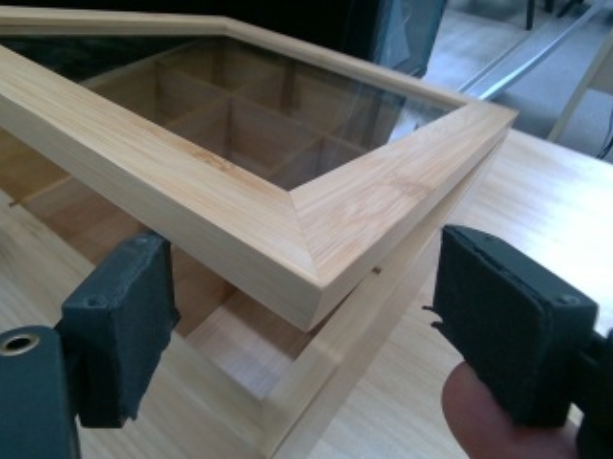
- pixel x=96, y=64-the lid at x=317, y=238 closer to camera: the lid at x=317, y=238
- closest between pixel x=420, y=144 and pixel x=31, y=173: pixel x=420, y=144
- pixel x=447, y=280 distance to camera: 93 mm
- pixel x=205, y=39 observed depth: 302 mm
- pixel x=399, y=331 depth estimate: 233 mm
